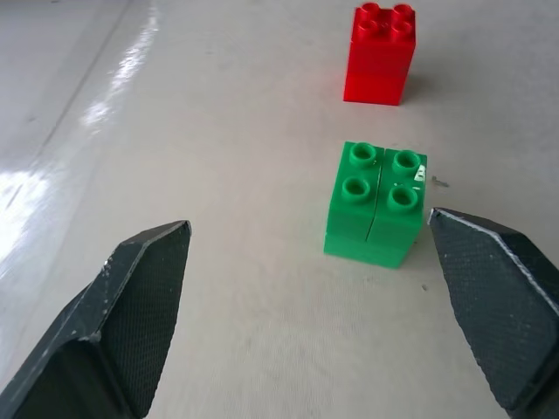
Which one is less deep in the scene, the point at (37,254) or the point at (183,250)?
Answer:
The point at (183,250).
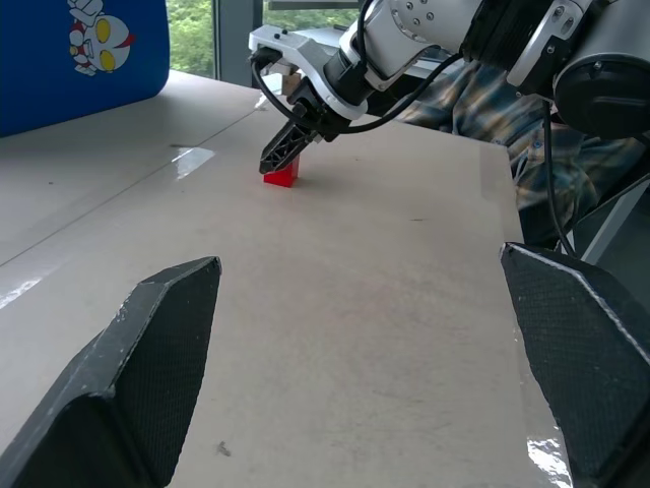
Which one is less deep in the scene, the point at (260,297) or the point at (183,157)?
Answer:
The point at (260,297).
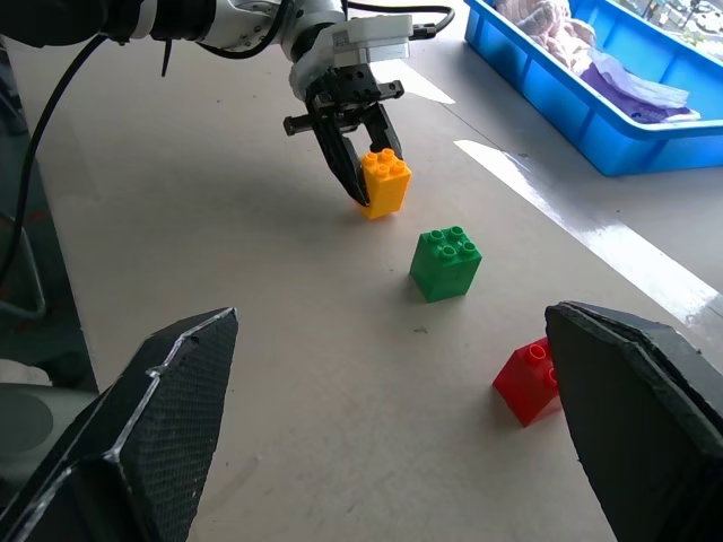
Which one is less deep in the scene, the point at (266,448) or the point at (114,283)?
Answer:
The point at (266,448).
